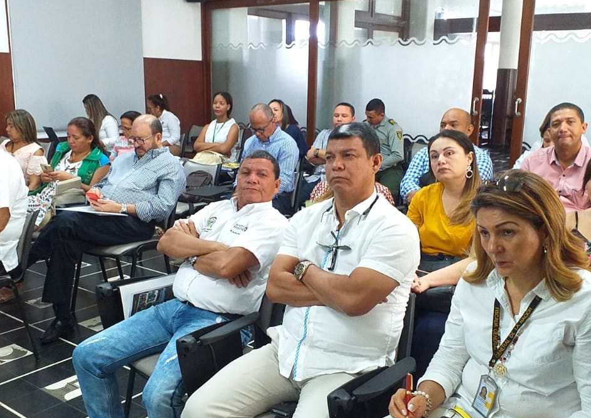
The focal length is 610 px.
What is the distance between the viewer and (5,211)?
3.08 metres

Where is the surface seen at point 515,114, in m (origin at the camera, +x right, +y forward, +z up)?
(2.02, 5.59, 0.87)

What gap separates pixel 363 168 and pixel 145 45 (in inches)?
248

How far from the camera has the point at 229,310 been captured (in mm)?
2349

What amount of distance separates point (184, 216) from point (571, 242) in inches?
144

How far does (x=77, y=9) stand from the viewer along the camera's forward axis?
22.8 ft

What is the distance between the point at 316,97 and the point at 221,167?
8.24ft

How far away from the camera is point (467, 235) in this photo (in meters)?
2.69

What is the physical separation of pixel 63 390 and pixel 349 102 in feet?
15.9

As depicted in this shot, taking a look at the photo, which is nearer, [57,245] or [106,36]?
[57,245]

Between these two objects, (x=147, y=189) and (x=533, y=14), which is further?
(x=533, y=14)

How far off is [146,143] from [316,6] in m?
3.72

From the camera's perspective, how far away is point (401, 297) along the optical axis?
6.35ft

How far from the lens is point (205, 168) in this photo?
481 cm

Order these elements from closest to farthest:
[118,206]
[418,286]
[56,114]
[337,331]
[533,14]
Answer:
[337,331]
[418,286]
[118,206]
[533,14]
[56,114]

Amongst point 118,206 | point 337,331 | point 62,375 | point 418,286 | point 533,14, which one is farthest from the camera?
point 533,14

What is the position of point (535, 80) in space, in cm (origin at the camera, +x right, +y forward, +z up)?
(217, 550, 116)

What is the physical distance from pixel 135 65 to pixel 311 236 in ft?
20.1

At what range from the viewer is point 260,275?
238cm

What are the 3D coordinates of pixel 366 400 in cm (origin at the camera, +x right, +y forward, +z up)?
(19, 160, -51)

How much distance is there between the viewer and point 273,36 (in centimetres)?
741

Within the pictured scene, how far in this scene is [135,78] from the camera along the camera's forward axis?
7582mm

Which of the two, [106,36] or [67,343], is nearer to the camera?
[67,343]
